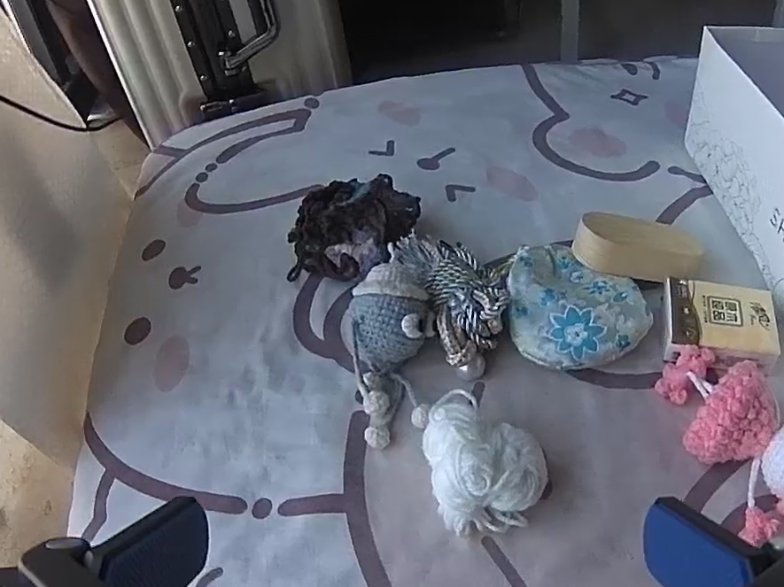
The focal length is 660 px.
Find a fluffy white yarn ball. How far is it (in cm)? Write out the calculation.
Pixel: (479, 464)
Endpoints: (468, 391), (504, 532)
Apparent span = √((504 − 468)² + (532 − 391)²) = 146 px
Physical span ≈ 7.7 cm
Depth = focal length × physical span / apparent span = 660 × 7.7 / 146 = 34.8 cm
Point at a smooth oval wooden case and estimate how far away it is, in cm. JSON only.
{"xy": [635, 246], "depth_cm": 40.1}
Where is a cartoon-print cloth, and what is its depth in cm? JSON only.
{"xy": [268, 412], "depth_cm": 40.4}
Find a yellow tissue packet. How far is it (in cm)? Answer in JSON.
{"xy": [724, 323], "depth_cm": 37.6}
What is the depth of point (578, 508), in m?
0.345
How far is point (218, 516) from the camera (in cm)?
36.7
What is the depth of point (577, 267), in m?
0.419
